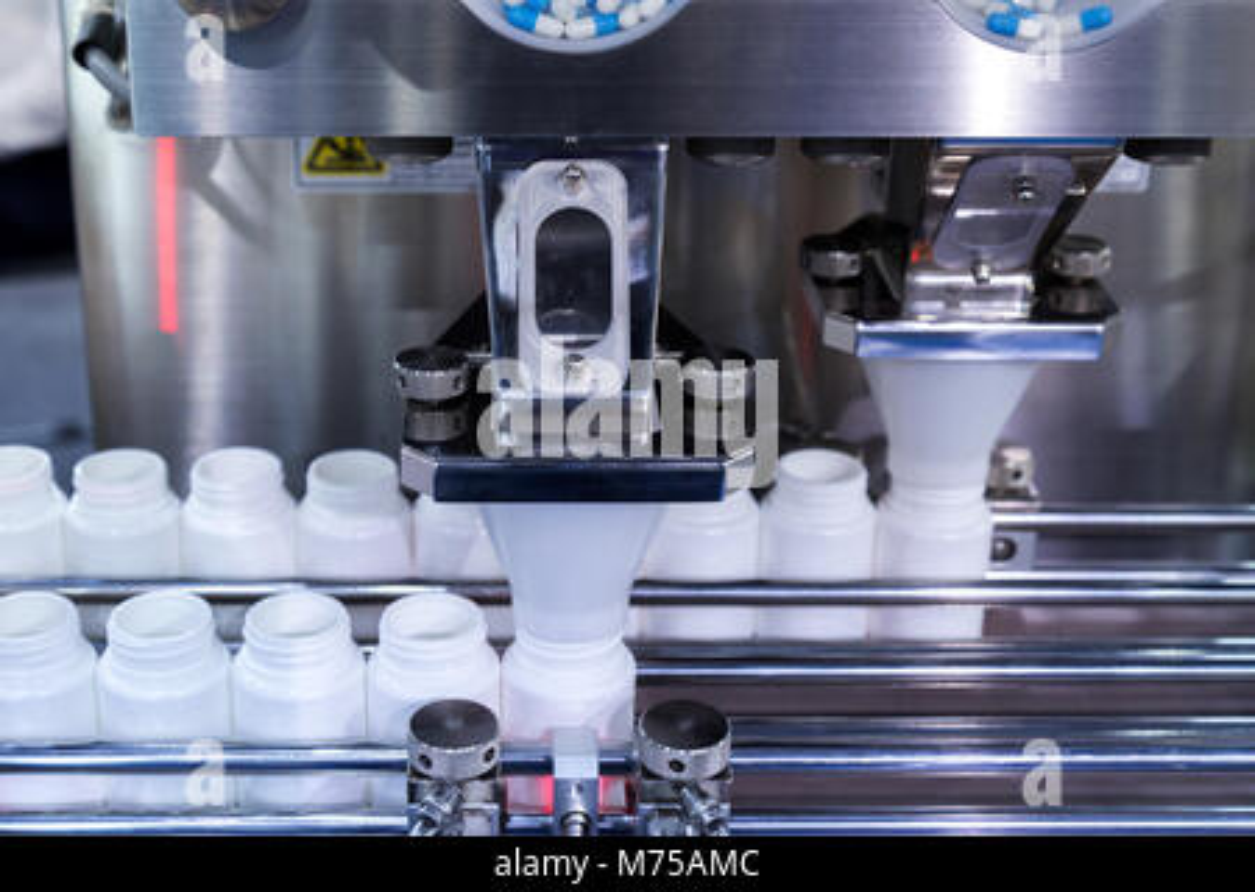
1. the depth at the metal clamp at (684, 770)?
Approximately 34.7 inches.
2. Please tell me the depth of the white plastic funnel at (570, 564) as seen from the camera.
Approximately 37.0 inches.
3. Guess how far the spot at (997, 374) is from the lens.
Approximately 40.1 inches.
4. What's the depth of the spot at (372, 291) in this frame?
Approximately 46.4 inches.
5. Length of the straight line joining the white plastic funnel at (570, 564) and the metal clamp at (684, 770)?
Approximately 3.9 inches.
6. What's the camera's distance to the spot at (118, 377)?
Approximately 46.9 inches.
